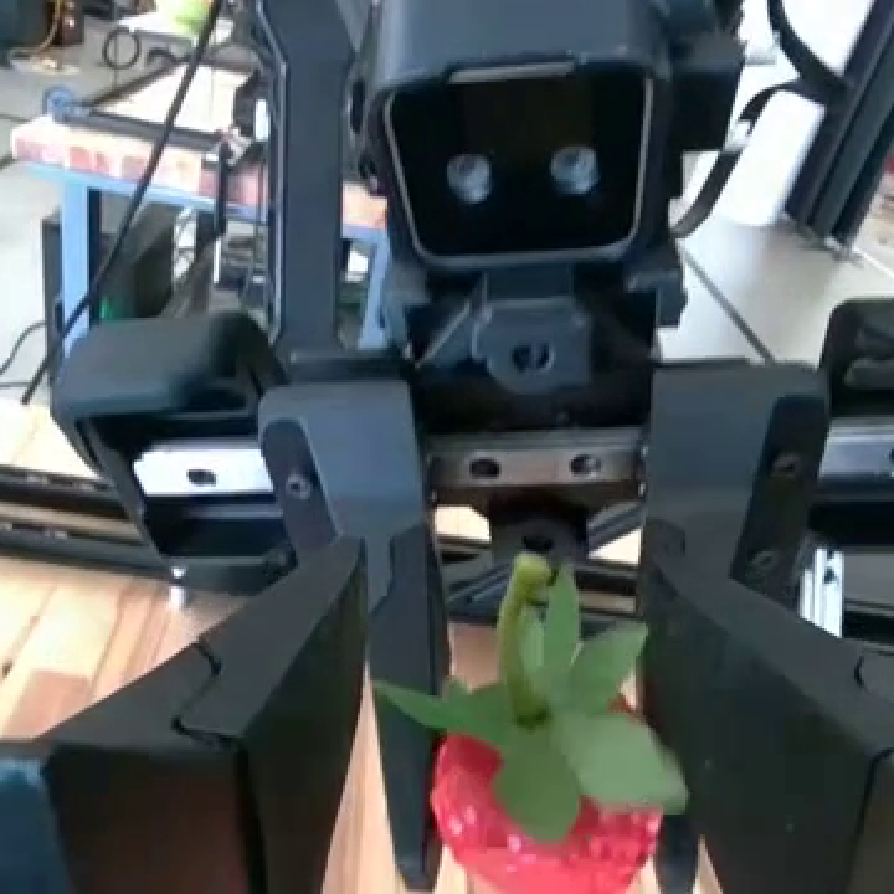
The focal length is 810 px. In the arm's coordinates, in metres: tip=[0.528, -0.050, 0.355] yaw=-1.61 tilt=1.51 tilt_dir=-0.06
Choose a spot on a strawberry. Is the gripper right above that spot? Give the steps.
Strawberry: at (557, 773)
Spot straight below the gripper: (471, 710)
Gap right in the image: about 0.011 m
Gap up in the image: about -0.011 m
Image right, in the arm's axes = (cos(yaw), sin(yaw)) = (cos(-1.61), sin(-1.61)) = (-0.039, -0.999)
Image up, in the arm's axes = (-sin(yaw), cos(yaw)) = (0.999, -0.039)
Move = gap right * image right + gap up * image up = 0.011 * (-0.039, -0.999) + (-0.011) * (0.999, -0.039) = (-0.011, -0.011) m
Target = tip + move = (0.528, -0.050) + (-0.011, -0.011) = (0.517, -0.061) m
Length of the move = sqrt((-0.011)^2 + (-0.011)^2) = 0.016 m
Lined up (within 0.02 m)? 0.016 < 0.02, so yes
